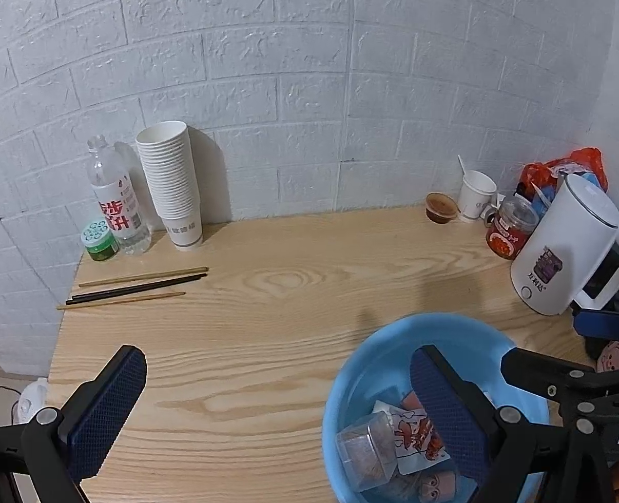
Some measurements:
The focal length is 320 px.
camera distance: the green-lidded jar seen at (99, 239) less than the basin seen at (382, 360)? nope
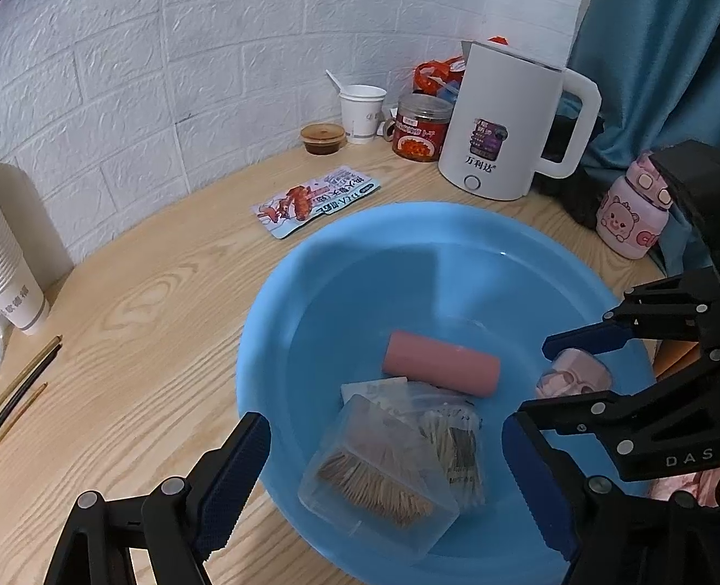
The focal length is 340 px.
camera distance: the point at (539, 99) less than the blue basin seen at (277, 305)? nope
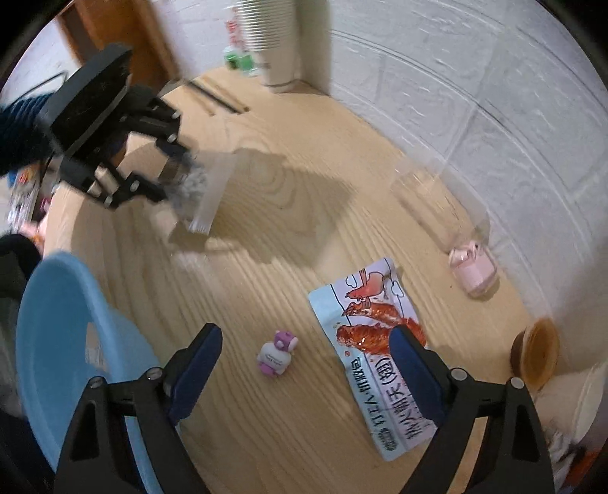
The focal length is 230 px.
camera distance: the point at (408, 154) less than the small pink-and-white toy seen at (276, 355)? nope
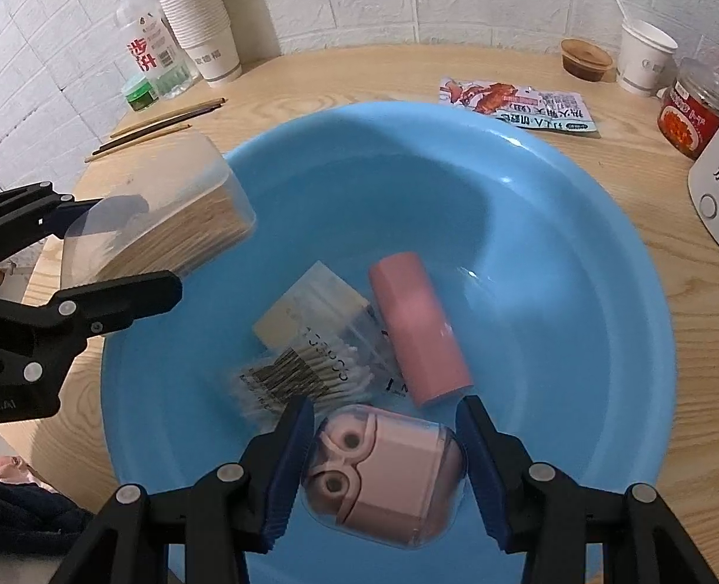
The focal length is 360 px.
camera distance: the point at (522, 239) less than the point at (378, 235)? yep
